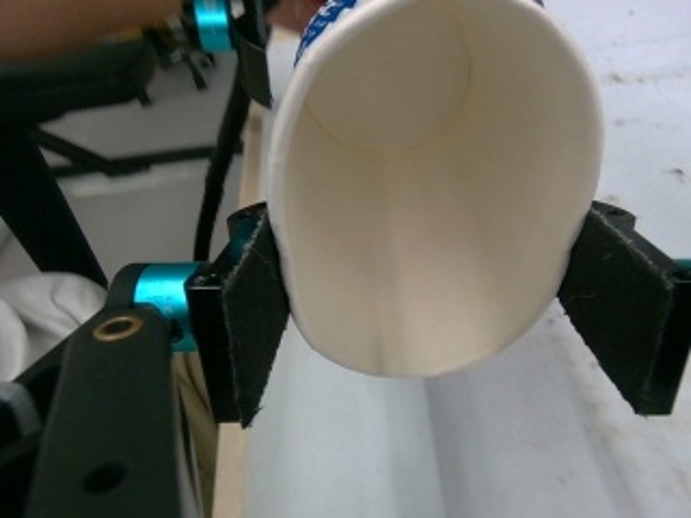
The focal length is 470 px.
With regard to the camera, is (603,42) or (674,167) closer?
(674,167)

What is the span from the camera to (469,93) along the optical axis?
14.1 centimetres

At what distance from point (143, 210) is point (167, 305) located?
1.532m

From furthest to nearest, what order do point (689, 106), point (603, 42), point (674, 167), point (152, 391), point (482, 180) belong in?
1. point (603, 42)
2. point (689, 106)
3. point (674, 167)
4. point (482, 180)
5. point (152, 391)

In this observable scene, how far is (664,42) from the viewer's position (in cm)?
37.4

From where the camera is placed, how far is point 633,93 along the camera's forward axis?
0.329m

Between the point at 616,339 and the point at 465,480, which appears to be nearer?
the point at 616,339

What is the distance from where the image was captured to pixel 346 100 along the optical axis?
149 millimetres

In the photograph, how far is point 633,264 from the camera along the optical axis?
0.075m

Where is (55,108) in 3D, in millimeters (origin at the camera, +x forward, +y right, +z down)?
(374, -219, -114)

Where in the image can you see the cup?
[428, 184]

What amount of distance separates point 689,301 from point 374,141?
0.114 m

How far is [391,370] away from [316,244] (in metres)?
0.034

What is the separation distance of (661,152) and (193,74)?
2.039 meters

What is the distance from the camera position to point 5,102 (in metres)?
0.368

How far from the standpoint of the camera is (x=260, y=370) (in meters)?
0.087

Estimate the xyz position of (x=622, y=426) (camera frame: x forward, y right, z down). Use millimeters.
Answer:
(176, 110, 66)

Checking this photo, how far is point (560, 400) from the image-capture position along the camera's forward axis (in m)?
0.187
